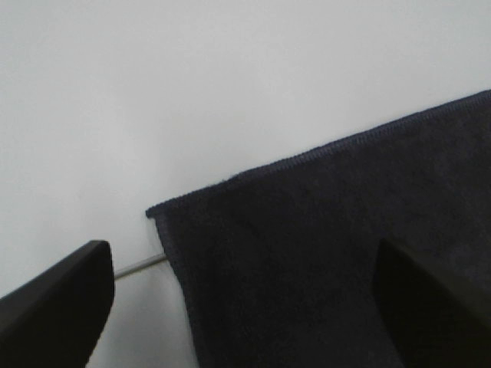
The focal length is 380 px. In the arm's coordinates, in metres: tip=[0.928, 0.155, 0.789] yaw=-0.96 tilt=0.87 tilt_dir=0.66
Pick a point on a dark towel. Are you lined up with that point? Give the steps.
Dark towel: at (271, 247)
Going straight down, the gripper lands at: (249, 303)
Error right in the picture ≈ 0.012 m
Error up in the picture ≈ 0.027 m
Picture right, in the arm's axes = (cos(yaw), sin(yaw)) = (cos(-0.96), sin(-0.96)) = (0.574, -0.819)
Picture up, in the arm's axes = (-sin(yaw), cos(yaw)) = (0.819, 0.574)
Move = error right · picture right + error up · picture up = 0.012 · (0.574, -0.819) + 0.027 · (0.819, 0.574) = (0.029, 0.006) m
Goal = tip + move = (0.928, 0.155) + (0.029, 0.006) = (0.957, 0.161) m
Distance to move = √(0.029² + 0.006²) = 0.030 m
Lined up (within 0.02 m)? 0.030 ≥ 0.02, so no
